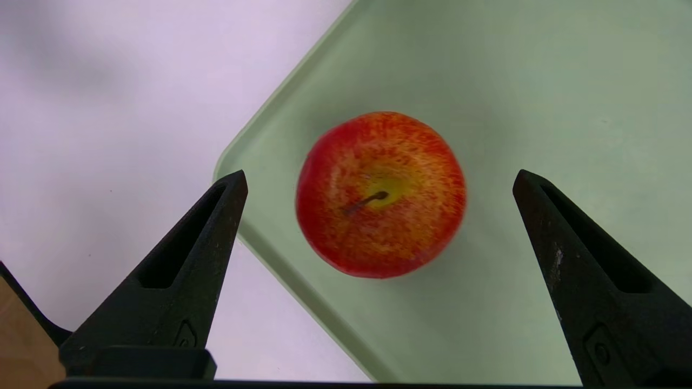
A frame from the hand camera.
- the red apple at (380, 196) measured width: 7.0 centimetres
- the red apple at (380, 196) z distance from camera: 14.4 centimetres
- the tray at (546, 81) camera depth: 18.9 centimetres
